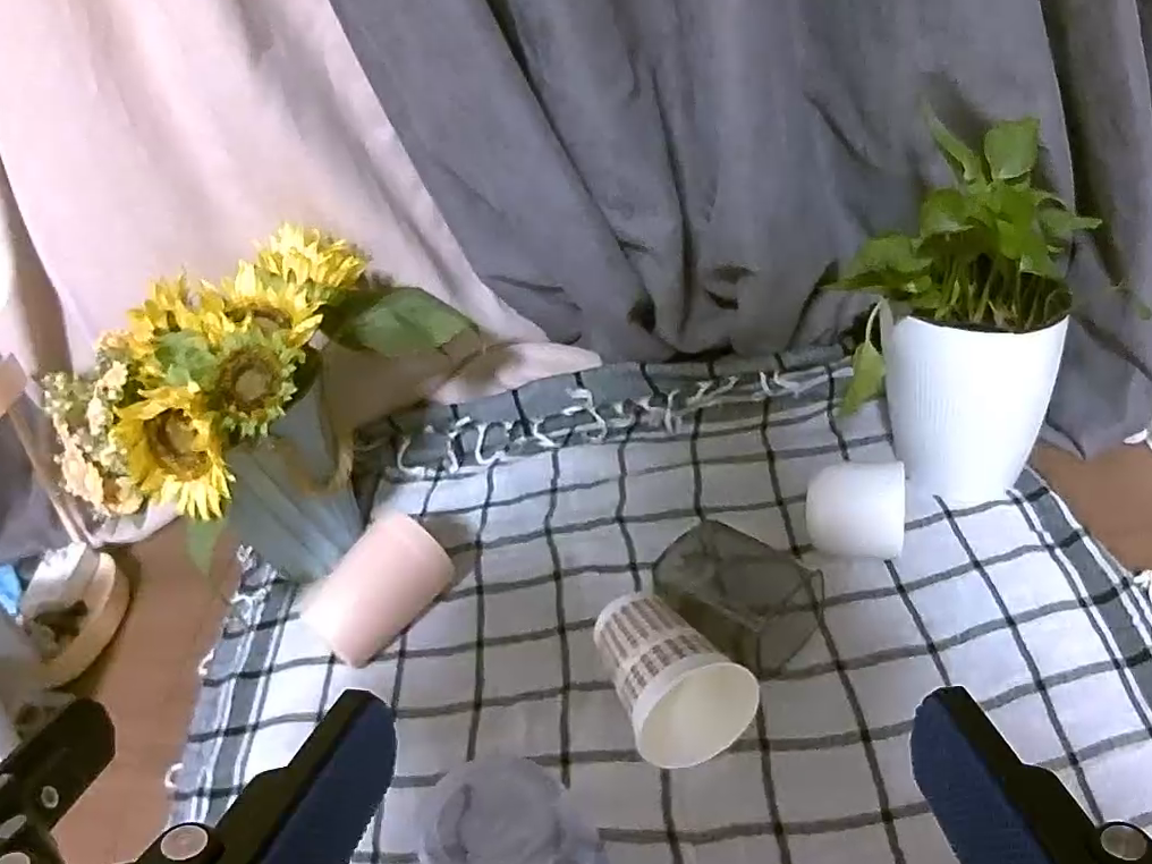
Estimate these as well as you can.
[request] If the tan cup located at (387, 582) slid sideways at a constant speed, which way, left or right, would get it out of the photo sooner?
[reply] Left.
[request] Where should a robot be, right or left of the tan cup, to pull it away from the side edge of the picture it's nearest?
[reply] Right.
